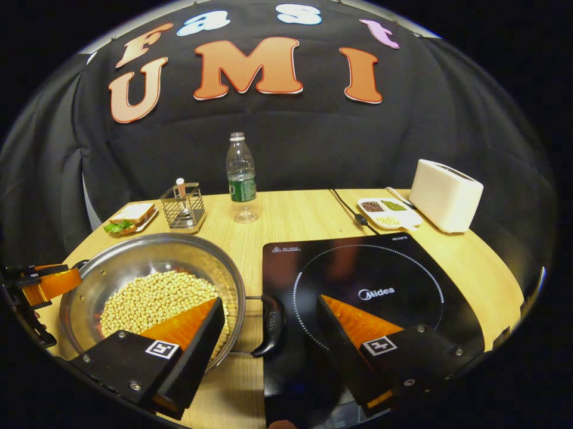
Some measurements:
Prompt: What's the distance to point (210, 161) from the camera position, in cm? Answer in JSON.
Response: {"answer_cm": 58.4}

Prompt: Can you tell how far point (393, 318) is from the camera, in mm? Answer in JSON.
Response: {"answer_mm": 154}

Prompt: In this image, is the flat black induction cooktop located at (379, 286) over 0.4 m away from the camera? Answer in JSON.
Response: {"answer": false}

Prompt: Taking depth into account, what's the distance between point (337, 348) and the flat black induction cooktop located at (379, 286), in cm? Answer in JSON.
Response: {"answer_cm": 14.5}

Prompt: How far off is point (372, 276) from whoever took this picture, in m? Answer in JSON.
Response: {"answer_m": 0.220}

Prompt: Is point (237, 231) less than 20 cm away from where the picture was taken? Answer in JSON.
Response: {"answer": false}

